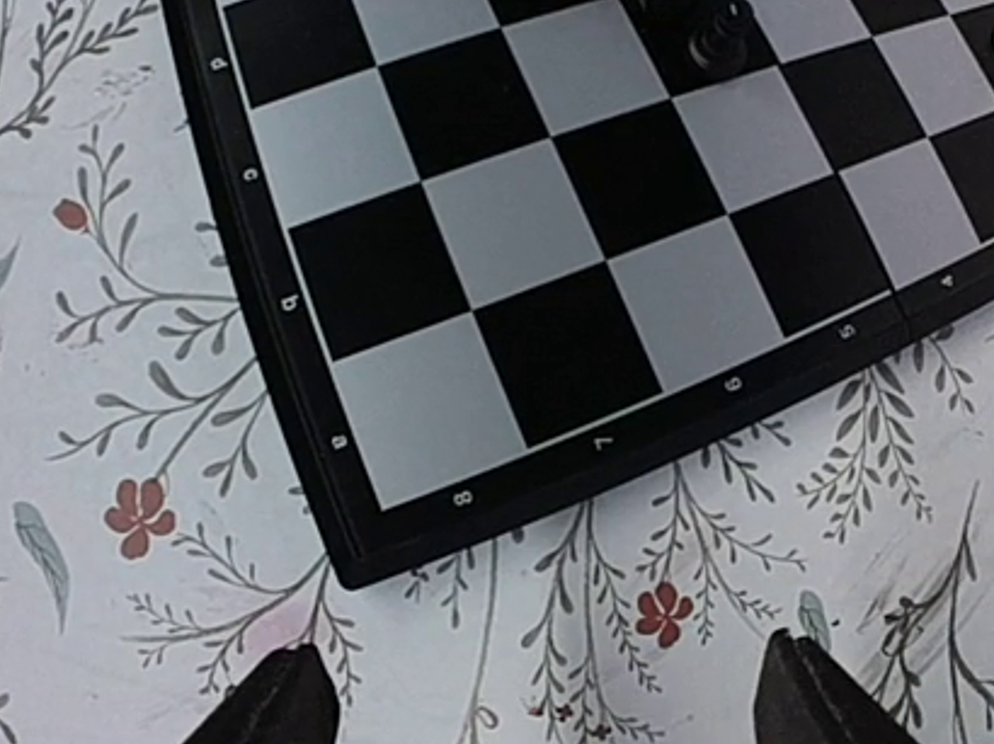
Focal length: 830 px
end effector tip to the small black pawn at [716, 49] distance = 15cm
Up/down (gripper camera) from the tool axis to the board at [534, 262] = Up
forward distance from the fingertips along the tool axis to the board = 10cm
